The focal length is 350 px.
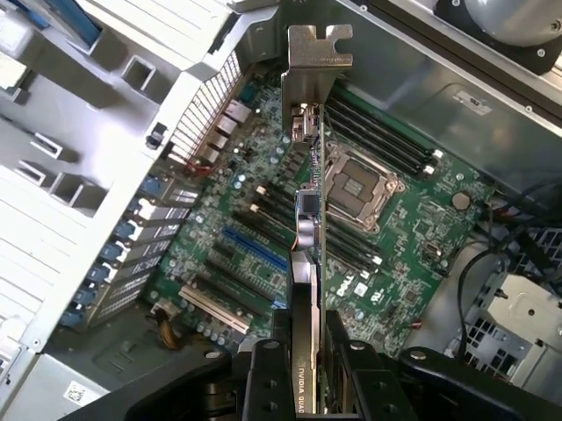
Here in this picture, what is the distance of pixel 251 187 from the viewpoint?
0.390 metres

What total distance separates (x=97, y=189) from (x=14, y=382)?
21.5 centimetres

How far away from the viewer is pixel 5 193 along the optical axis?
410 mm

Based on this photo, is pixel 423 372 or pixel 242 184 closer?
pixel 423 372

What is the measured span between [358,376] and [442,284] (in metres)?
0.347

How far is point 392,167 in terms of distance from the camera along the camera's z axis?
0.391 m

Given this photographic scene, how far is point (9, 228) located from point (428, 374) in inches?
18.94

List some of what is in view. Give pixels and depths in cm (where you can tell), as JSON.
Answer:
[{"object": "silver end bracket", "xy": [313, 70], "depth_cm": 14.0}, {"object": "gpu", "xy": [306, 219]}]

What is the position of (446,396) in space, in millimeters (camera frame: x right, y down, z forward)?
(50, 55, 103)

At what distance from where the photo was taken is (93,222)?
243 millimetres

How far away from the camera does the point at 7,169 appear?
409 mm

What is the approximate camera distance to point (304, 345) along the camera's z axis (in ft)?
0.496

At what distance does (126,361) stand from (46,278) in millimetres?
201

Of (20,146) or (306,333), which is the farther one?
(20,146)

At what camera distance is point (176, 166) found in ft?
1.058

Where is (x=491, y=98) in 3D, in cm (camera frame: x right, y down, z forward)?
(15.4, -8.5, 25.2)

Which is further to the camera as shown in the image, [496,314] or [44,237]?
[44,237]

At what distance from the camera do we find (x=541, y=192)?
358 millimetres
